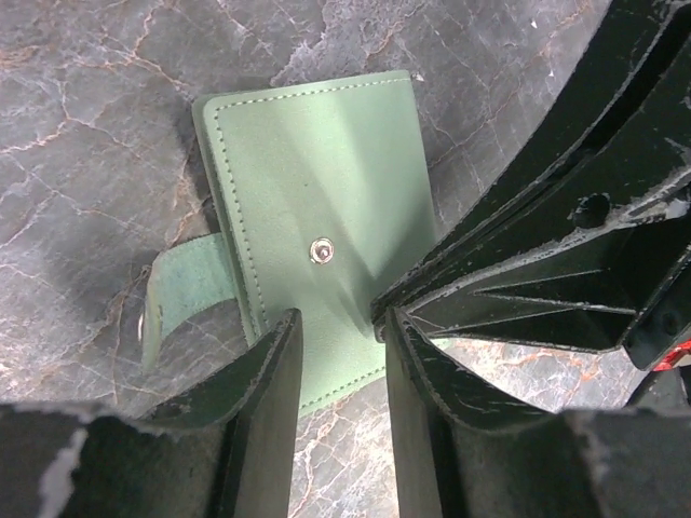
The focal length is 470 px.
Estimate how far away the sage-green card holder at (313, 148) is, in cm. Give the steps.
Physical size ≈ 10.5 cm
Edge pixels: (300, 85), (353, 389)
Size in pixels = √((353 − 300)² + (389 − 85)²) = 309 px
Depth = focal length × physical size ÷ size in pixels = 470 × 10.5 ÷ 309 = 16.0 cm
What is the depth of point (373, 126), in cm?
16.0
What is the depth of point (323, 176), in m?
0.152
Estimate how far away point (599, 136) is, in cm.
11.4
